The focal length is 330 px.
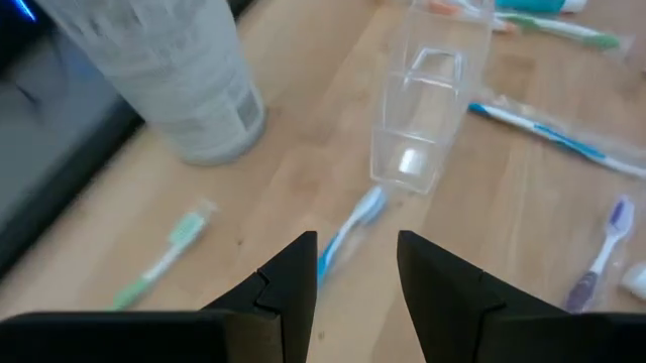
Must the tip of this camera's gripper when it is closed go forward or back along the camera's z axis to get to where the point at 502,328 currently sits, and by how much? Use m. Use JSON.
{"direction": "back", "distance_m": 0.056}

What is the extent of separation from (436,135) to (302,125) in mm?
130

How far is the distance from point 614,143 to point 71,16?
1.363ft

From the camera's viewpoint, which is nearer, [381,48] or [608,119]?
[608,119]

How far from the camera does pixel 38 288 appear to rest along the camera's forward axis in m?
0.277

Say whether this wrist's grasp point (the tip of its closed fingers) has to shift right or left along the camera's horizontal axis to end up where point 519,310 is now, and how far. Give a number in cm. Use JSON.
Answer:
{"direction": "right", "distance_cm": 2.5}

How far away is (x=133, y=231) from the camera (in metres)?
0.293

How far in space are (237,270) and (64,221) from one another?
181mm

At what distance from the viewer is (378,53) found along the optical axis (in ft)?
1.195

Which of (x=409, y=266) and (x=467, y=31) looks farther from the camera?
(x=467, y=31)

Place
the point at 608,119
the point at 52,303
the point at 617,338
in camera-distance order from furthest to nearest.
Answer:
the point at 608,119
the point at 52,303
the point at 617,338

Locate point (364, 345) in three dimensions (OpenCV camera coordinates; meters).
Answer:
(0.028, 0.116, 0.234)

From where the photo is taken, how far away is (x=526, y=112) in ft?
1.023

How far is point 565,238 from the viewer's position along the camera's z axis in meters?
0.255

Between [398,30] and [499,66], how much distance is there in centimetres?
11.8

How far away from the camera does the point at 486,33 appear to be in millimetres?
363

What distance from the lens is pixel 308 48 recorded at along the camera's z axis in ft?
1.241

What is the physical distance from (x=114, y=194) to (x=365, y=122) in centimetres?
25.3

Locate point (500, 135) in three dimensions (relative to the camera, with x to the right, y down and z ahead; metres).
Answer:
(0.163, -0.046, 0.303)

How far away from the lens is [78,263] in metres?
0.284

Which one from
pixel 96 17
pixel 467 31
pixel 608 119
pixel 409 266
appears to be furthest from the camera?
pixel 467 31

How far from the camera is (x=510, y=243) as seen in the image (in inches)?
10.13

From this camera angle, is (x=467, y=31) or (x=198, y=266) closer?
(x=198, y=266)

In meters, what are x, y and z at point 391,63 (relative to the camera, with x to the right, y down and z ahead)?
(0.072, -0.133, 0.357)

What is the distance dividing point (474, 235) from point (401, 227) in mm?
59

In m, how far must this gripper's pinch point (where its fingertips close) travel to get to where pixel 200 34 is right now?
0.180

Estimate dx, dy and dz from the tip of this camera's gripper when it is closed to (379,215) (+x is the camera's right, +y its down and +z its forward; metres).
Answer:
(0.035, 0.007, 0.168)
